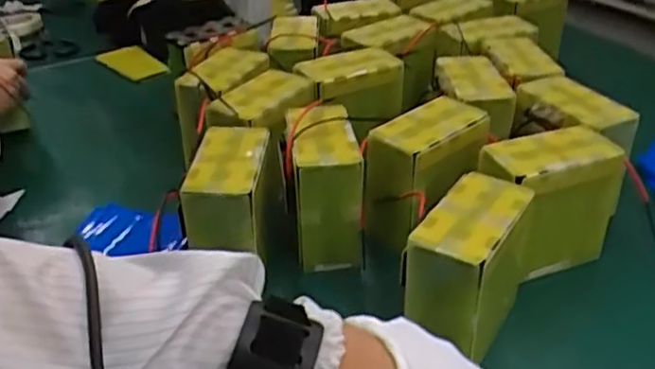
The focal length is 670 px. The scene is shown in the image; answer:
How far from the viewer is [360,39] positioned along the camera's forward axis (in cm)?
104.8

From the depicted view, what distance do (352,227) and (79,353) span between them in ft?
1.655

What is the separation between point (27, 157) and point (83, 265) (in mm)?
769

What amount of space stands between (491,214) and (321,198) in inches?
7.65

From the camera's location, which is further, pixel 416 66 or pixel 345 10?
pixel 345 10

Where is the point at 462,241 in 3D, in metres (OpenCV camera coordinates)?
(0.117, 0.050, 0.584)

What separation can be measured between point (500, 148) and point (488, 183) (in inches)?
2.82

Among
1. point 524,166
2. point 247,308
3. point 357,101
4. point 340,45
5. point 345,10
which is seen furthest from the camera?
point 345,10

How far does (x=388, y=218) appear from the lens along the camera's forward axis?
759mm

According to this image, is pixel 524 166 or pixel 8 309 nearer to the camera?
pixel 8 309

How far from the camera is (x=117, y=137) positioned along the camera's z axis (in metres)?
1.015

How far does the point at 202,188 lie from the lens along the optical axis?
2.230ft

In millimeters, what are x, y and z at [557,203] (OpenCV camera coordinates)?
(246, 21, 721)

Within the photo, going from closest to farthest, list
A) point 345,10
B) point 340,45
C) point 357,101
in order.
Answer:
point 357,101 < point 340,45 < point 345,10

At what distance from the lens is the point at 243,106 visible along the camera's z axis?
840 mm

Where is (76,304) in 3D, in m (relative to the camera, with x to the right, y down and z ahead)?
(-0.107, 0.051, 0.286)

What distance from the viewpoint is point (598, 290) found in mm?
755

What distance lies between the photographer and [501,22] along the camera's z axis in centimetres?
110.3

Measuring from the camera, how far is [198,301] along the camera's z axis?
29.2 centimetres

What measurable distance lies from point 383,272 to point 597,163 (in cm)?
26.3

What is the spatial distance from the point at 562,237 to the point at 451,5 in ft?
1.843

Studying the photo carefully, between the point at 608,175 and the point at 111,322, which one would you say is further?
the point at 608,175

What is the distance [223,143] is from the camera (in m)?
0.749
